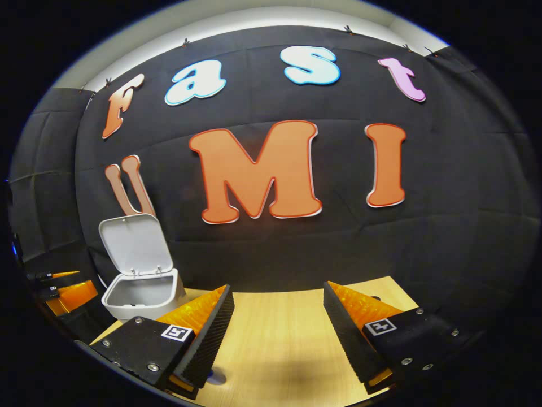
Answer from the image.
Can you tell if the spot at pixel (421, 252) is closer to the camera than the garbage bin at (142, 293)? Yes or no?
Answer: No.
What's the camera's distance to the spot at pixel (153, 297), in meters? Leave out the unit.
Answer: 0.418
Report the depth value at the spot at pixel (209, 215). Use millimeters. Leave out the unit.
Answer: 547
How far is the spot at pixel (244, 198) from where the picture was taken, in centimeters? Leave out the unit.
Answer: 52.7
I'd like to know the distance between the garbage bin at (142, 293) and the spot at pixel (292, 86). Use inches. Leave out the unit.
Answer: 33.9
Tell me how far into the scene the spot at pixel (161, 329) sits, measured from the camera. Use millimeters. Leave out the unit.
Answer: 60
